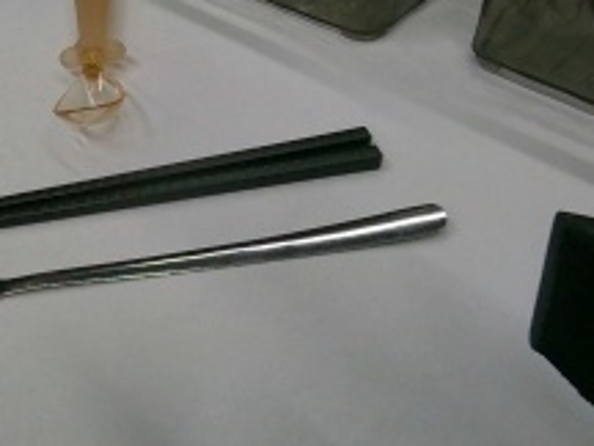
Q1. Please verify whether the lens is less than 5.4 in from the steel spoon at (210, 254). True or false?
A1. False

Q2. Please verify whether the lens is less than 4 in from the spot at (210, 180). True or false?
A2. False

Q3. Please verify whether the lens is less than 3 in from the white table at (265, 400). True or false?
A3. False

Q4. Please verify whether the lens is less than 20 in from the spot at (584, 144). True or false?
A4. True

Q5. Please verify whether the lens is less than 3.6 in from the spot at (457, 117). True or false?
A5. False

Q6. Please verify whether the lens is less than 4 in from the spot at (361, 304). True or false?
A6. False

